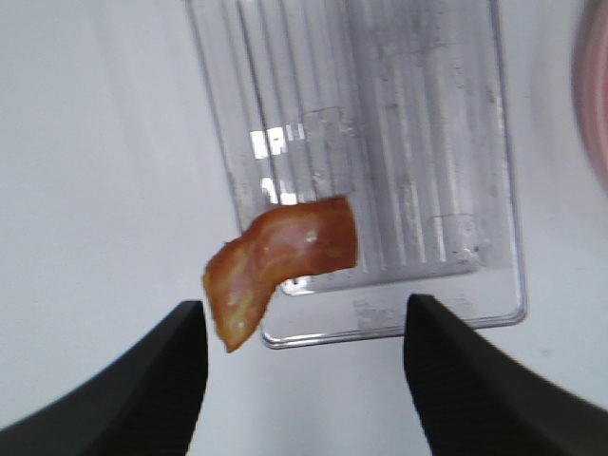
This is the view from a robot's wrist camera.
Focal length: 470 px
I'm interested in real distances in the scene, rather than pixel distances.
As the crow flies, point <109, 205> to point <199, 321> is 19.4 centimetres.
The vector from point <513, 28> to point <467, 345> has a length of 21.2 centimetres.
The vector from point <180, 95> to point <102, 126> has a length of 4.9 centimetres.
As for point <364, 428> and point <513, 28>, the farther away is point <364, 428>.
The distance from the camera to point <102, 126> is 27.0 centimetres.
The distance from the camera to point <180, 95> is 26.4 centimetres.
The camera's distance to point <109, 205> is greater than its distance to point <467, 345> by 18.9 centimetres.
